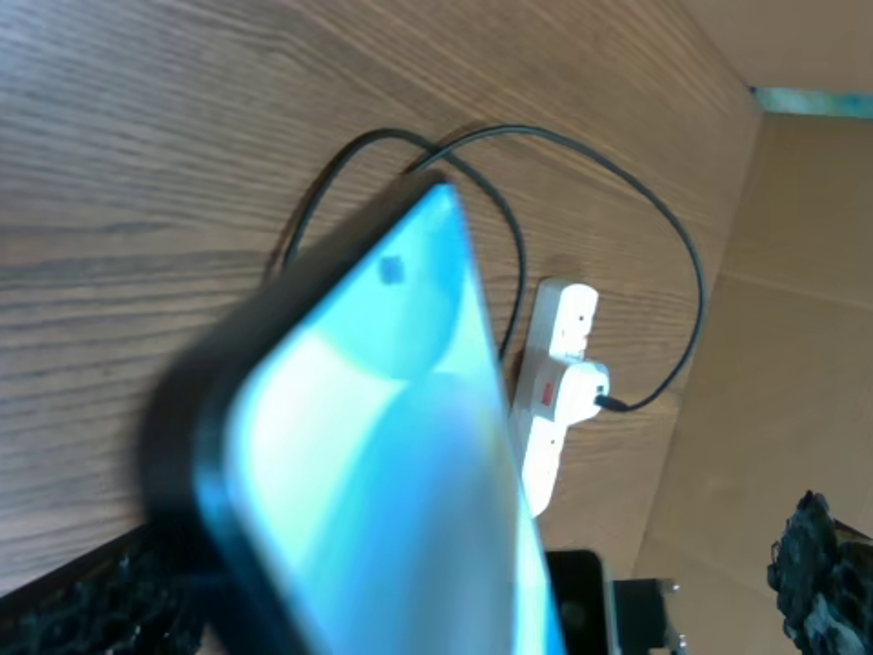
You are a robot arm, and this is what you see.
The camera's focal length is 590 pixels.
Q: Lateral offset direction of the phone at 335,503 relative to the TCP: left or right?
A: left
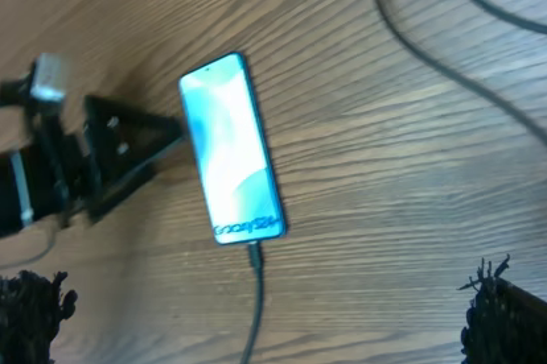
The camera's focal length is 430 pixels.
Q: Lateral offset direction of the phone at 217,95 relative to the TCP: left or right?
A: left
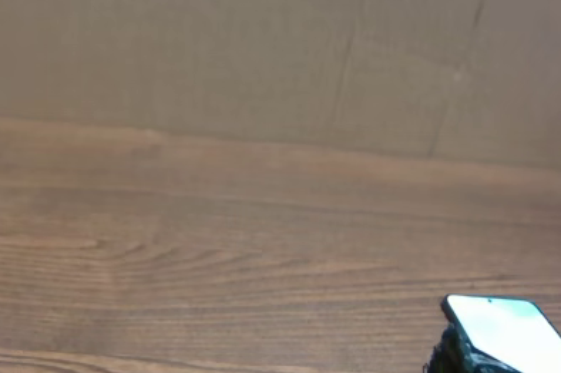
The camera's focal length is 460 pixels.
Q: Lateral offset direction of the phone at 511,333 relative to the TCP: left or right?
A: right
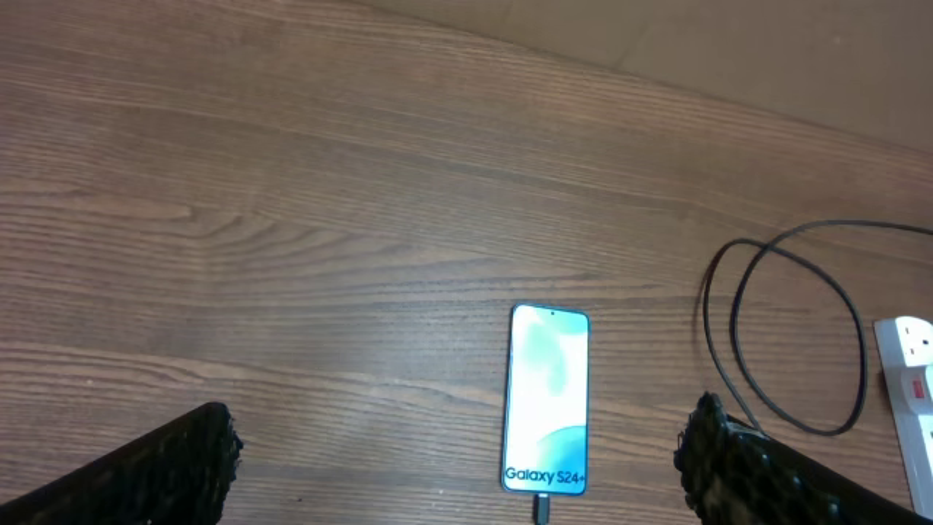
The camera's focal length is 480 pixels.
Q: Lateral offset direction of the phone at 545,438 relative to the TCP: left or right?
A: right
